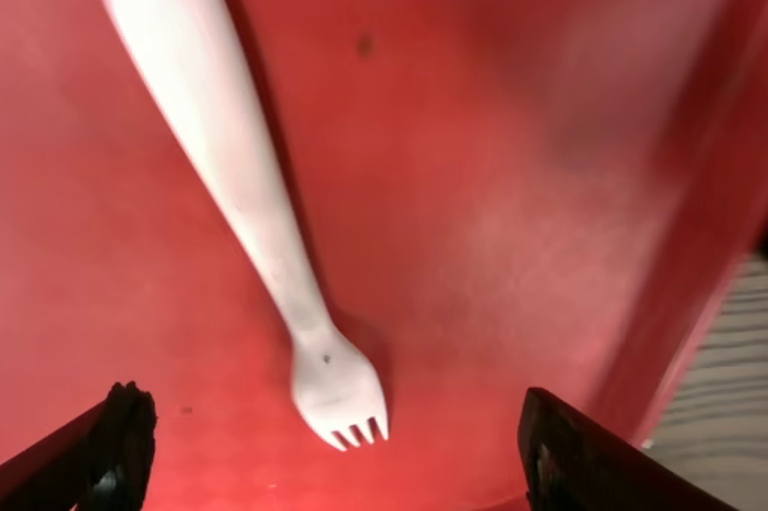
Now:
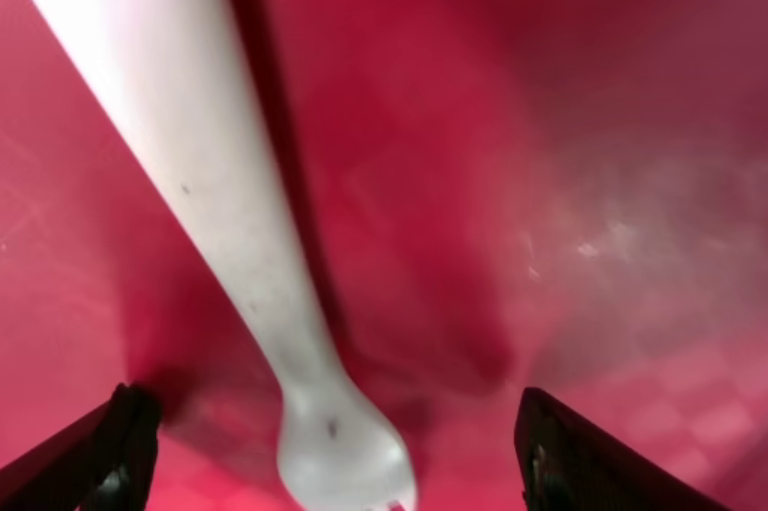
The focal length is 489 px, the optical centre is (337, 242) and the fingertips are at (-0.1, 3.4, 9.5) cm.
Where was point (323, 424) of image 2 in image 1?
[322, 357]
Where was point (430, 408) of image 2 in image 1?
[391, 349]
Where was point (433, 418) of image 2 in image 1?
[394, 357]
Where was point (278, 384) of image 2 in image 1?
[288, 329]
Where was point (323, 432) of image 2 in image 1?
[322, 363]
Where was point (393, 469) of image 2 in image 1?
[369, 393]
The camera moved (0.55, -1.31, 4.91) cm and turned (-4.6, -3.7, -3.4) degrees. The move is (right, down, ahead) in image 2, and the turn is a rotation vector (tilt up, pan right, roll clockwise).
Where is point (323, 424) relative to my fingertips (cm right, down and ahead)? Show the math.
Match in image 1: (322, 357)
Lens distortion: small
Corrected for the turn = (322, 357) rotated by (4.6, 3.7, 3.4) degrees = (348, 316)
Disparity in y = 316 − 424 = -108 px
Pixels from centre = 316 − 242 = 74 px
Depth = (focal length × move down − pixels from centre × move ahead) / disparity = (489 × (-1.31) − 74 × 4.91) / (-108) = (-640.59 − 363.34) / (-108) = -1003.93 / (-108) = 9.3 cm
Right of the camera = (x − centre x) × depth / focal length = (323 − 337) × 9.3 / 489 = -0.3 cm
Down from the camera = (y − centre y) × depth / focal length = (424 − 242) × 9.3 / 489 = 3.5 cm
From the fingertips = (right, down, depth) − fingertips = (-0.3, 3.5, 9.3) − (-0.1, 3.4, 9.5) = (-0.2, 0.1, -0.2) cm
Between the fingers? yes
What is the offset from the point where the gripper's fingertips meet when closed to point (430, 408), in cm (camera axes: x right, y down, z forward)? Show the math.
Match in image 1: (391, 349)
Lens distortion: small
Corrected for the turn = (391, 349) rotated by (4.6, 3.7, 3.4) degrees = (417, 313)
Disparity in y = 313 − 408 = -95 px
Pixels from centre = 313 − 242 = 71 px
Depth = (focal length × move down − pixels from centre × move ahead) / disparity = (489 × (-1.31) − 71 × 4.91) / (-95) = (-640.59 − 348.61) / (-95) = -989.2 / (-95) = 10.4 cm
Right of the camera = (x − centre x) × depth / focal length = (430 − 337) × 10.4 / 489 = 2.0 cm
Down from the camera = (y − centre y) × depth / focal length = (408 − 242) × 10.4 / 489 = 3.5 cm
From the fingertips = (right, down, depth) − fingertips = (2.0, 3.5, 10.4) − (-0.1, 3.4, 9.5) = (2.1, 0.1, 0.9) cm
Between the fingers? maybe
